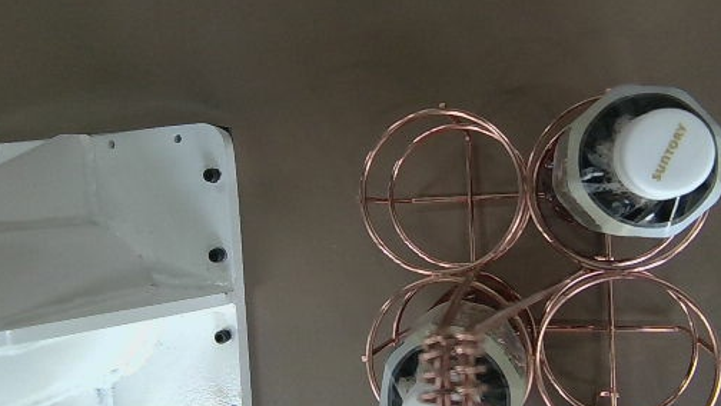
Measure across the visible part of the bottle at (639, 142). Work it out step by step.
Actual size ≈ 5.8 cm
Edges: (634, 234), (643, 86)
Size in pixels = √((643 - 634)² + (234 - 86)²) = 148 px
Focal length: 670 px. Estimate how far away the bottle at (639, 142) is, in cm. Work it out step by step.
Distance from the camera = focal length · actual size / size in pixels = 670 · 5.8 / 148 = 26.3 cm
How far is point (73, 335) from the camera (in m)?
0.423
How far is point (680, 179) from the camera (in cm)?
23.6
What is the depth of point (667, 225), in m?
0.258
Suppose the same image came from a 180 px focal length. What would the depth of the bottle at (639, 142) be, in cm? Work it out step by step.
Distance from the camera = focal length · actual size / size in pixels = 180 · 5.8 / 148 = 7.1 cm
